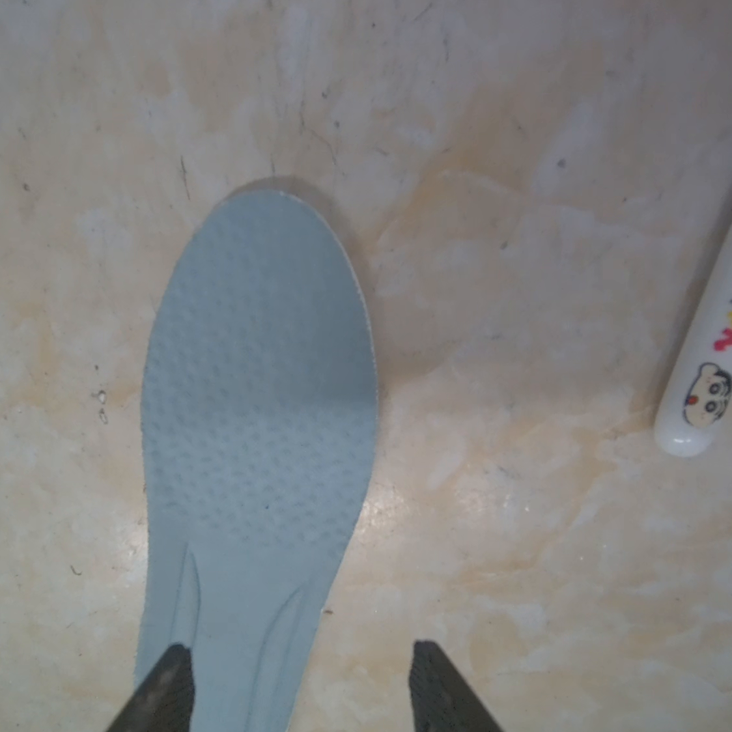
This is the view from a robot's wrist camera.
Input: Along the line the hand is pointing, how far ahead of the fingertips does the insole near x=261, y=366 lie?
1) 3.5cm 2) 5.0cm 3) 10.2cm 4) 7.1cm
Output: 4
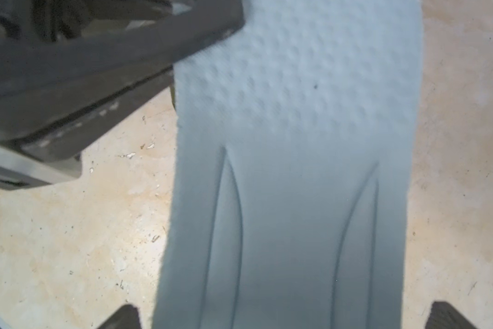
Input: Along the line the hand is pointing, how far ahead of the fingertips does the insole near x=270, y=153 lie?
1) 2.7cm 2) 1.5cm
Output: 2
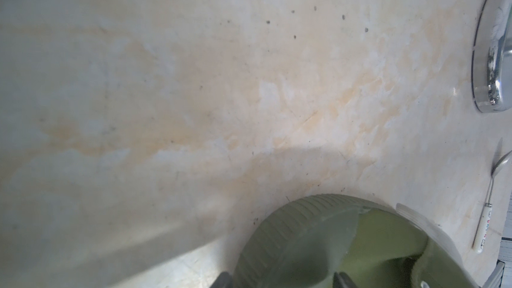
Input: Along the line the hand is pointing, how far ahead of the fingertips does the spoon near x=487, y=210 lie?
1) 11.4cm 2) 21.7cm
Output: 2
